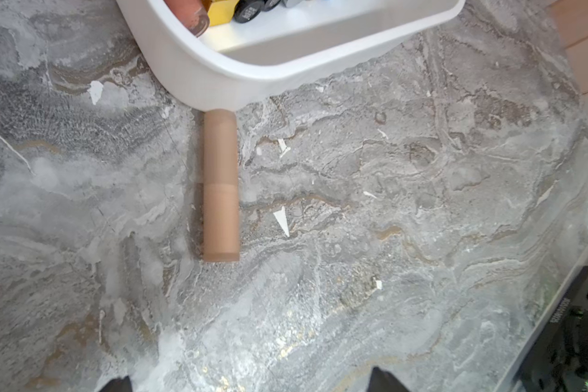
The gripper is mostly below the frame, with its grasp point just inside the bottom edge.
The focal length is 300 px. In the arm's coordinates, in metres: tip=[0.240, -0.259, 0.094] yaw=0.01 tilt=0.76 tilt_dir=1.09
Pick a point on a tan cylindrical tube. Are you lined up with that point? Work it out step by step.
Tan cylindrical tube: pixel (220, 122)
Spot straight below the gripper: (190, 339)
Error right in the picture ~ 0.008 m
Error up in the picture ~ 0.112 m
Picture right, in the arm's axes = (cos(yaw), sin(yaw)) = (cos(0.01), sin(0.01)) = (1.000, 0.010)
Picture up, in the arm's axes = (-sin(yaw), cos(yaw)) = (-0.010, 1.000)
Move = error right * picture right + error up * picture up = 0.008 * (1.000, 0.010) + 0.112 * (-0.010, 1.000) = (0.007, 0.112) m
New position = tip + move = (0.240, -0.259) + (0.007, 0.112) = (0.247, -0.147) m
Distance to move = sqrt(0.007**2 + 0.112**2) = 0.112 m
Lined up (within 0.02 m)? 0.112 >= 0.02, so no
